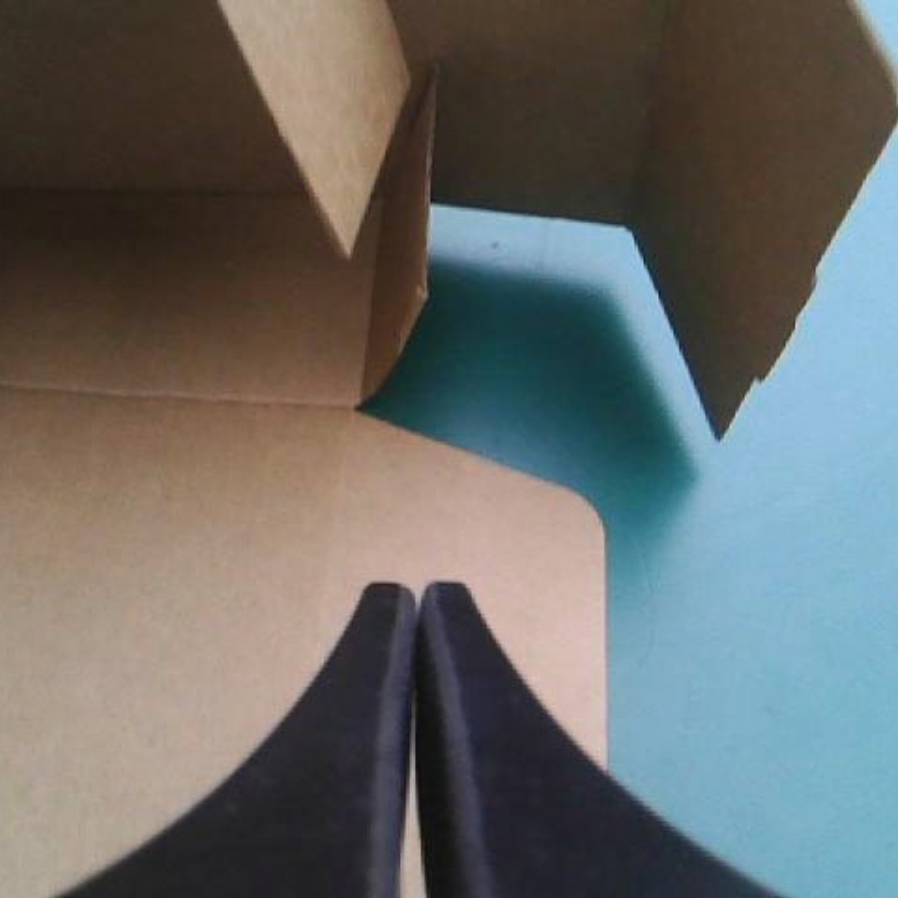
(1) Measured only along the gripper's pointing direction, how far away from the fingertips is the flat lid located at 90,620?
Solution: approx. 6.6 in
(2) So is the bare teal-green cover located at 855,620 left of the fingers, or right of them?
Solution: right
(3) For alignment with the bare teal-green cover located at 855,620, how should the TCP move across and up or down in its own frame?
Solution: right by 5.9 in and down by 4.1 in
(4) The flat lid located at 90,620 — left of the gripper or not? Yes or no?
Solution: yes
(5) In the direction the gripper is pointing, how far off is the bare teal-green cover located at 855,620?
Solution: approx. 6.4 in
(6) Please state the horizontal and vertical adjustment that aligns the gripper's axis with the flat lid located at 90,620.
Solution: left by 4.3 in and down by 4.2 in
